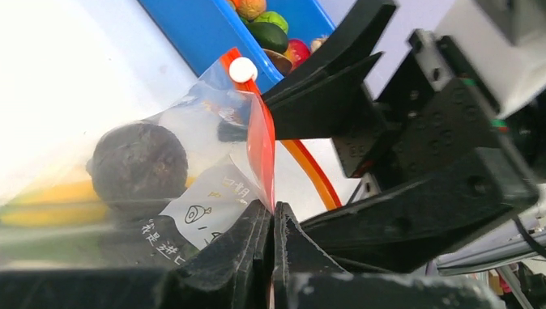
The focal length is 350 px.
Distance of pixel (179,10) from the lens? Around 49 centimeters.
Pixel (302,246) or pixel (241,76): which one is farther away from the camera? The farther one is pixel (241,76).
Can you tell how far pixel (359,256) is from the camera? 16 centimeters, roughly.
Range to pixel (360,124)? Its depth is about 21 centimeters.
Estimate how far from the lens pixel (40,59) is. About 38 centimeters from the camera.
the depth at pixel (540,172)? Maybe 19 centimeters.
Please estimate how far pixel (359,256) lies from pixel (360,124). About 8 centimeters.
